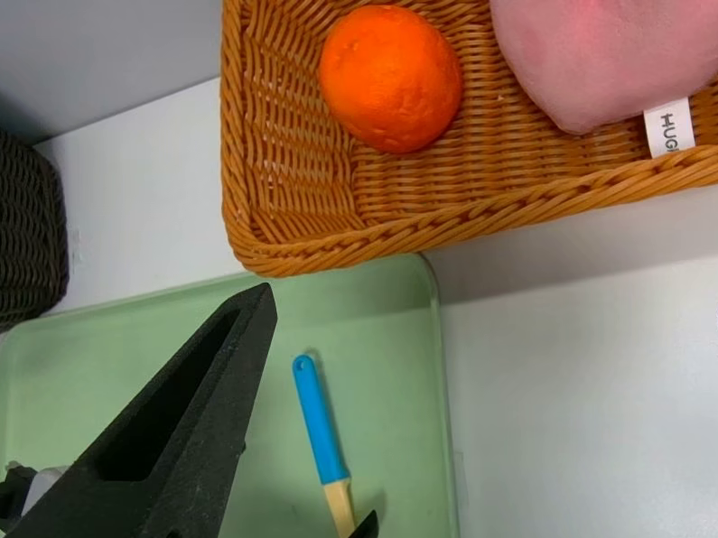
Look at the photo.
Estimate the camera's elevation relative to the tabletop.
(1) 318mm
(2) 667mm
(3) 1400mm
(1) 318mm
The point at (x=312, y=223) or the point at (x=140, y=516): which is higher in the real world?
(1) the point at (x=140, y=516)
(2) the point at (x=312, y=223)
(1) the point at (x=140, y=516)
